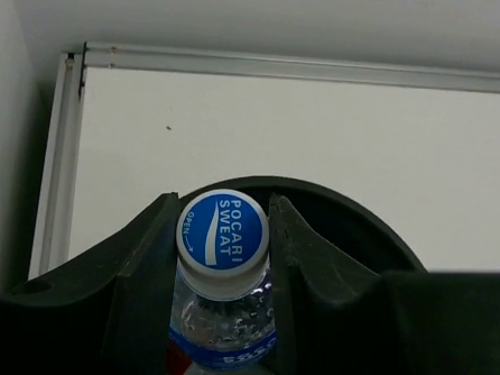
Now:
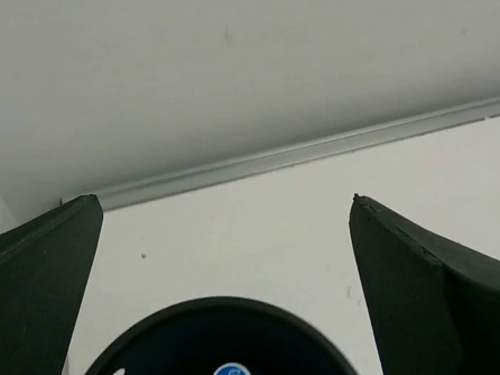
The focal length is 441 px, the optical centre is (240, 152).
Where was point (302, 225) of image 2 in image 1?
[336, 145]
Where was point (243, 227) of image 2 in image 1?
[276, 130]
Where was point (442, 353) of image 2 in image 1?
on the gripper
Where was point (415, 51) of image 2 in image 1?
out of view
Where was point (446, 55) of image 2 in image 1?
out of view
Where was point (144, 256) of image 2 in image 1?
[167, 129]
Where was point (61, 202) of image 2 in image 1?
[79, 47]
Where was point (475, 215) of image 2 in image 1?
out of view
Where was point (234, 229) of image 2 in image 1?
[267, 129]
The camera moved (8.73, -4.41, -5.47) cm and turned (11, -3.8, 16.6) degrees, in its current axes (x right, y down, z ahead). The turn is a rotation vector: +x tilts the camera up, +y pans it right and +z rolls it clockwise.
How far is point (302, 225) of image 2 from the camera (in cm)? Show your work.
Same point in image 1: (336, 145)
Lens distortion: small
Without the rotation = (336, 145) rotated by (-11, 3.8, -16.6) degrees = (374, 197)
Disparity in x = 374 - 302 = 72 px
Pixels from centre = 374 - 240 = 134 px
Depth = (focal length · move right - pixels from centre · move ahead) / disparity = (441 · 8.73 - 134 · (-5.47)) / 72 = (3849.93 - (-732.98)) / 72 = 4582.91 / 72 = 63.7 cm
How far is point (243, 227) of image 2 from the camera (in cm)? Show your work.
Same point in image 1: (276, 130)
Lens distortion: small
Without the rotation = (276, 130) rotated by (-11, 3.8, -16.6) degrees = (310, 200)
Disparity in x = 310 - 243 = 67 px
Pixels from centre = 310 - 240 = 70 px
Depth = (focal length · move right - pixels from centre · move ahead) / disparity = (441 · 8.73 - 70 · (-5.47)) / 67 = (3849.93 - (-382.9)) / 67 = 4232.83 / 67 = 63.2 cm
